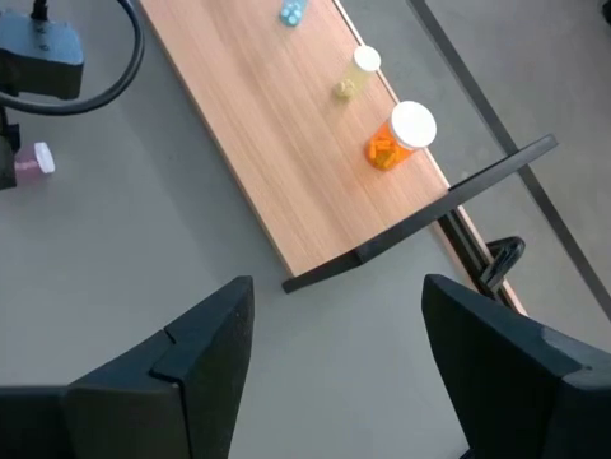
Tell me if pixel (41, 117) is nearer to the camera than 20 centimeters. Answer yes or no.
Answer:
No
